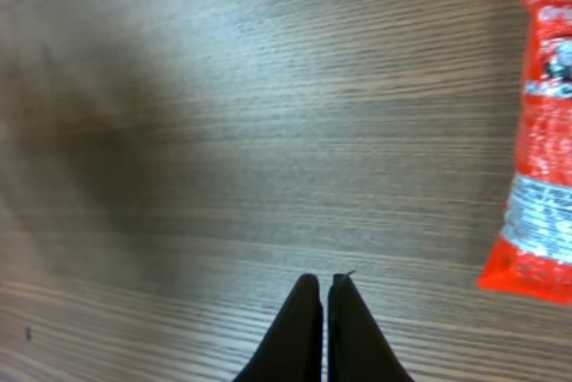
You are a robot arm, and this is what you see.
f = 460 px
**Question:** Please estimate how far the white label at [564, 220] lies ahead of the gripper tips along its pointing axis. Report lengths in millimeters. No need to be exact. Number only.
**Answer:** 69

**Question:** Relative to the TCP, is the white label at [564, 220] off to the right?
**Answer:** yes

